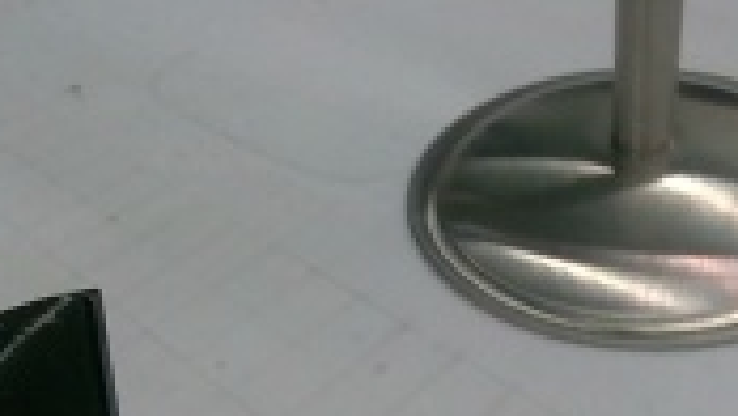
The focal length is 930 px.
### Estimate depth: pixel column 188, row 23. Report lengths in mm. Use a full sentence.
Looking through the camera, pixel column 188, row 23 is about 444mm away.

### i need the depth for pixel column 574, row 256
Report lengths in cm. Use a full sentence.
Pixel column 574, row 256 sits 26.0cm from the camera.

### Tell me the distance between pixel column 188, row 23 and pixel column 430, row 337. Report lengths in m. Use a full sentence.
Between pixel column 188, row 23 and pixel column 430, row 337, the distance is 0.249m.

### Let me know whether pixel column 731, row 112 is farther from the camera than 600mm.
No.

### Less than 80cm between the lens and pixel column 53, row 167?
Yes.

